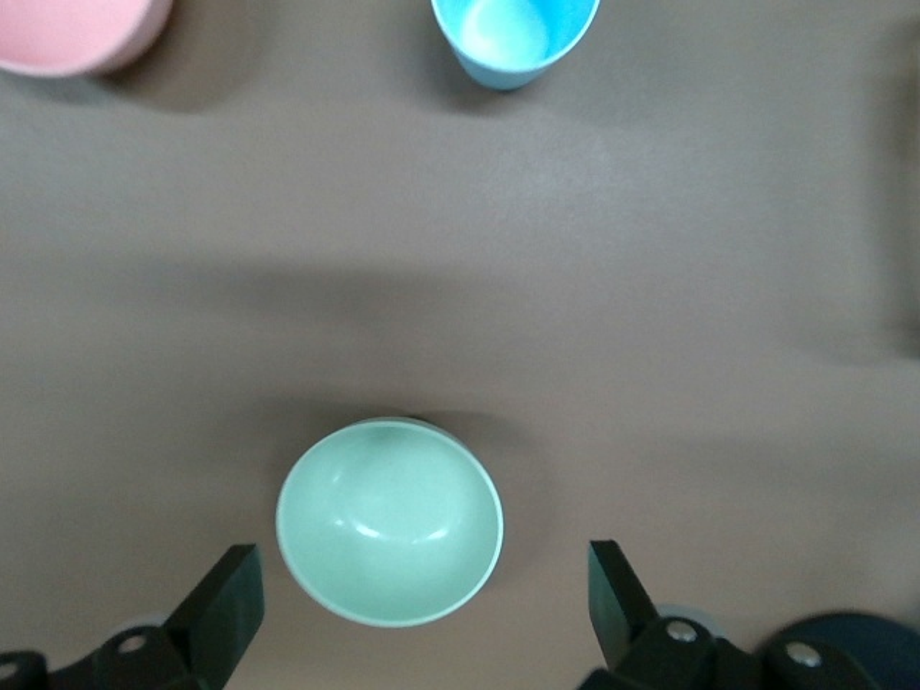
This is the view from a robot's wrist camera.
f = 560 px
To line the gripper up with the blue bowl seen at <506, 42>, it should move 4 centimetres right and 21 centimetres up.
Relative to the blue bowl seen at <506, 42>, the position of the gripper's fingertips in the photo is lower.
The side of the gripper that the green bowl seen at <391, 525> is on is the left.
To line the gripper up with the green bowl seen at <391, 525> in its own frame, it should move 4 centimetres left and 9 centimetres down.
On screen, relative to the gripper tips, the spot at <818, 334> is higher.
